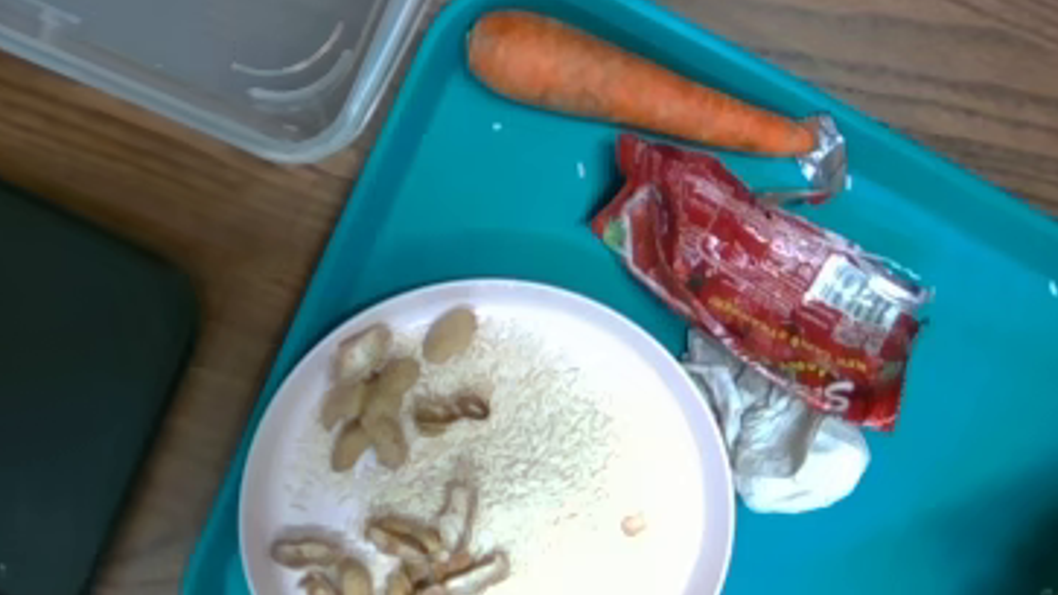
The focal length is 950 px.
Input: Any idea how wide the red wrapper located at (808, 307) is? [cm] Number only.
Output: 5.4
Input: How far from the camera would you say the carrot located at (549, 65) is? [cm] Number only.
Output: 31.8
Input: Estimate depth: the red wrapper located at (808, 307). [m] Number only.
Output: 0.348
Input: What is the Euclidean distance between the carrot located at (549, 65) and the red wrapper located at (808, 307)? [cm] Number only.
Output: 12.9
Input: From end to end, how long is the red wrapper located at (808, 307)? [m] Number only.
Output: 0.123
